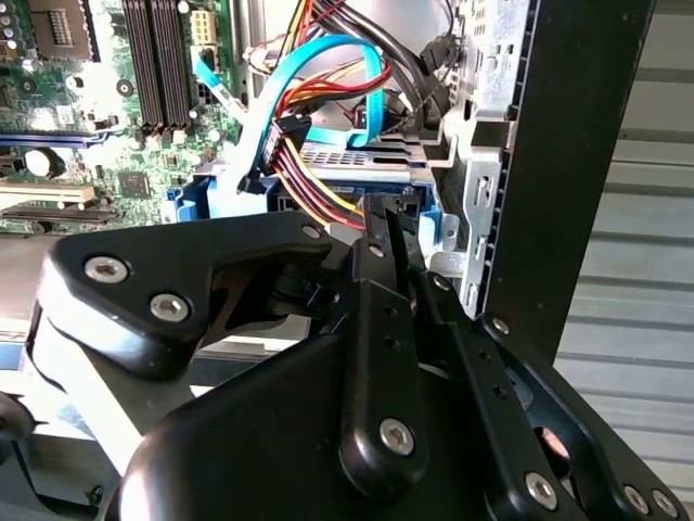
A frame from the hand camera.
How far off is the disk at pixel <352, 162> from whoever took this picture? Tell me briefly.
It's roughly 209 mm from the lens.
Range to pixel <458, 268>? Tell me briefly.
That's 199 mm.
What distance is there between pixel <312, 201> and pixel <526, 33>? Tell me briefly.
Just about 91 mm.
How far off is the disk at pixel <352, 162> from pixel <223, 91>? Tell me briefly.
That's roughly 106 mm.
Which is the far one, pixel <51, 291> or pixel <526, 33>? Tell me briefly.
Pixel <526, 33> is the more distant one.
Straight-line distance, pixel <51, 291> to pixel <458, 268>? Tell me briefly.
roughly 164 mm
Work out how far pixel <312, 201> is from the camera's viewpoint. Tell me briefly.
158 mm from the camera.
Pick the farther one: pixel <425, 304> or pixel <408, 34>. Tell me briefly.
Pixel <408, 34>, it's more distant.
